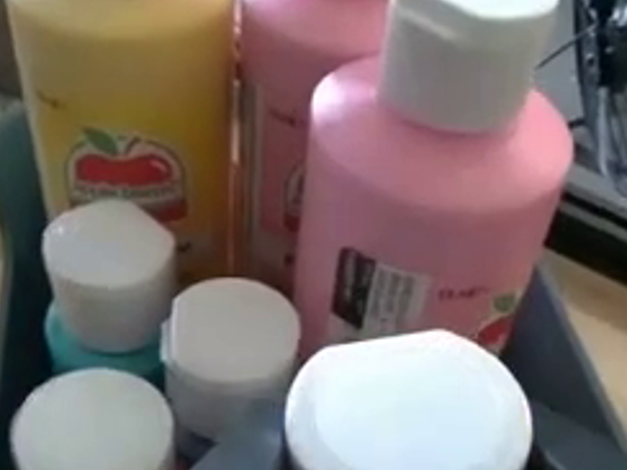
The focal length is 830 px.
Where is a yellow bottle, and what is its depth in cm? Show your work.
Pixel: (122, 3)
Edge pixels: (16, 50), (232, 56)
Span in pixels = sqrt((232 - 16)^2 + (56 - 50)^2) = 216 px
True span: about 4.6 cm
Distance from the camera = focal length * true span / span in pixels = 830 * 4.6 / 216 = 17.7 cm
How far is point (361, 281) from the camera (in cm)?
15.7
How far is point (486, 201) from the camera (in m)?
0.14
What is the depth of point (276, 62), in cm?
17.9
